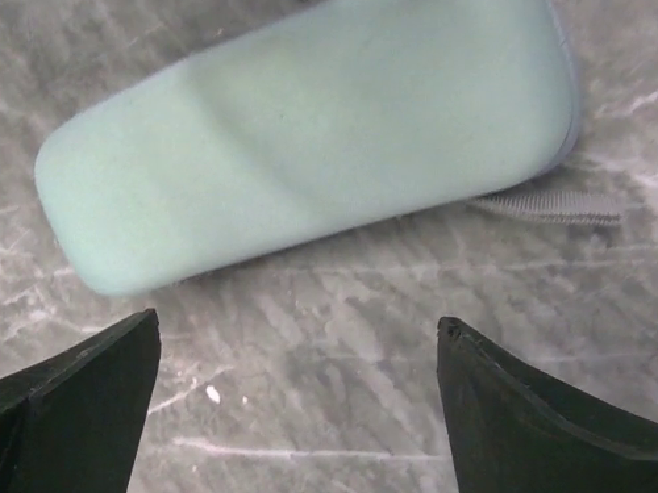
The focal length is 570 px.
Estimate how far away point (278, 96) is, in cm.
16.8
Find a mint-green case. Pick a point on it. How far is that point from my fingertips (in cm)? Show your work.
Where the fingertips would meet: at (294, 328), depth ~ 14.9 cm
Mint-green case: at (386, 107), depth ~ 16.4 cm
Ahead = object depth - fingertip depth = 16.4 - 14.9 = 1.5 cm
Right of the fingertips ~ 2.6 cm
Down from the fingertips ~ -6.1 cm
Total distance = sqrt(ahead**2 + right**2 + down**2) = sqrt(1.5**2 + 2.6**2 + (-6.1)**2) = 6.8 cm
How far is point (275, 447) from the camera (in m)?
0.245
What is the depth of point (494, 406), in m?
0.101
